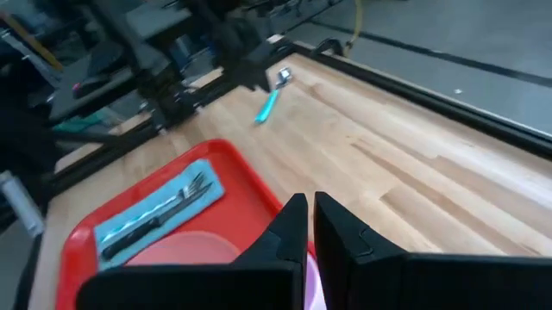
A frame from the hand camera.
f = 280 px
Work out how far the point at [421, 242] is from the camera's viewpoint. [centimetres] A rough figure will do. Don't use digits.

Thirty-three centimetres.

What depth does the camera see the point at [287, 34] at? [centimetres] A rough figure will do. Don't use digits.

Three hundred nineteen centimetres.

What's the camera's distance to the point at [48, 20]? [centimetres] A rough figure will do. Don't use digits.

Two hundred fifty-three centimetres.

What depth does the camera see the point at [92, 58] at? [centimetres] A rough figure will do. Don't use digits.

One hundred twelve centimetres.

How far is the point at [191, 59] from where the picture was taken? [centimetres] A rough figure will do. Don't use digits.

Three hundred thirty centimetres.

